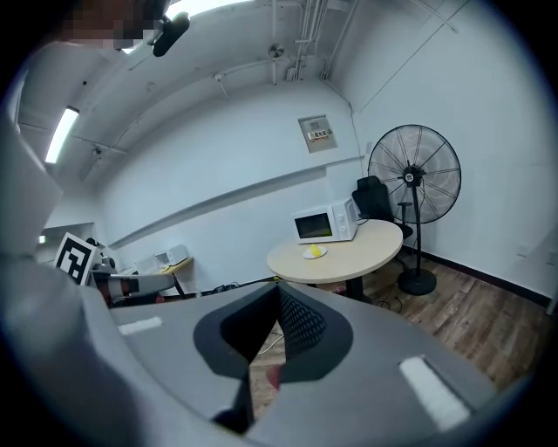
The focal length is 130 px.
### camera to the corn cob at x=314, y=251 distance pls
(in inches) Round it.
30 in

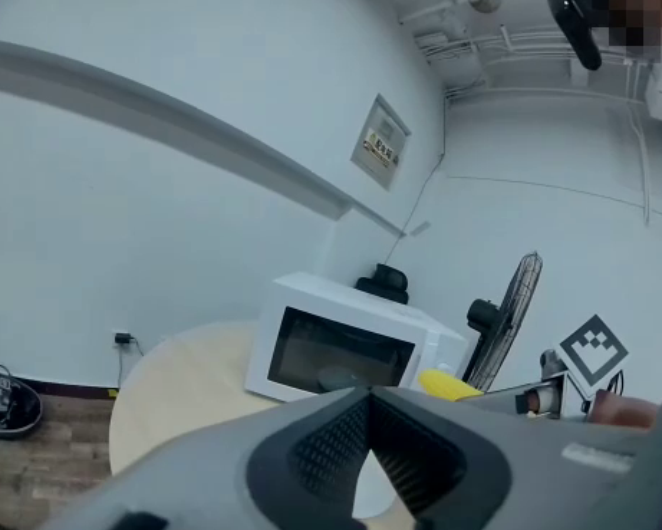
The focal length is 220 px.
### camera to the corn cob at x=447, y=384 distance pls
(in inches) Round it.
9 in

